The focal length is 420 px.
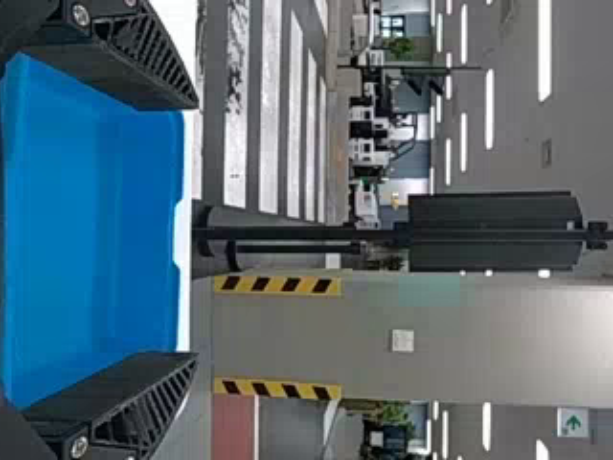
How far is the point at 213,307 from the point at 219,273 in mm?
252

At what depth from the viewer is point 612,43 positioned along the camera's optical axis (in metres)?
2.872

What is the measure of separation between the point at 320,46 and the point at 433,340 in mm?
5192

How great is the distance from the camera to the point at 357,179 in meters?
9.106

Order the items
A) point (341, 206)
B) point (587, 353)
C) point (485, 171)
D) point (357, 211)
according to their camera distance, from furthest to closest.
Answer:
point (357, 211), point (341, 206), point (485, 171), point (587, 353)

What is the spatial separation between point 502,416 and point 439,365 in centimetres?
390.9

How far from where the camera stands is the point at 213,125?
2652 mm

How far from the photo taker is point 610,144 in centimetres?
288.5

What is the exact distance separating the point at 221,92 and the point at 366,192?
21.709ft

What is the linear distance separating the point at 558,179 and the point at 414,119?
5.318 meters

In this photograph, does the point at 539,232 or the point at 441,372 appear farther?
the point at 441,372

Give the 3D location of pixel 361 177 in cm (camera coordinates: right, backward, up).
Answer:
(122.7, -910.3, 116.3)

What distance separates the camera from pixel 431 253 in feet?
5.696

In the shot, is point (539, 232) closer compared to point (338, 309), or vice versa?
point (539, 232)

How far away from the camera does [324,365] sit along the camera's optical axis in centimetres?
249.9

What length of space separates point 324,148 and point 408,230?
17.117 feet

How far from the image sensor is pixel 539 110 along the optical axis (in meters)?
4.433

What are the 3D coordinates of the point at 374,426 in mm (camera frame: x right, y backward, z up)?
(1474, -8788, -4211)

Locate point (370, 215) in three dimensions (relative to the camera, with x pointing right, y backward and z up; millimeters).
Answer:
(1434, -9066, 317)

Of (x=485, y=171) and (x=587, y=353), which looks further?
(x=485, y=171)

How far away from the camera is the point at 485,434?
6.008 m

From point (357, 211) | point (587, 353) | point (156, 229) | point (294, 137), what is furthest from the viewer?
point (357, 211)

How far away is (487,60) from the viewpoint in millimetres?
6916
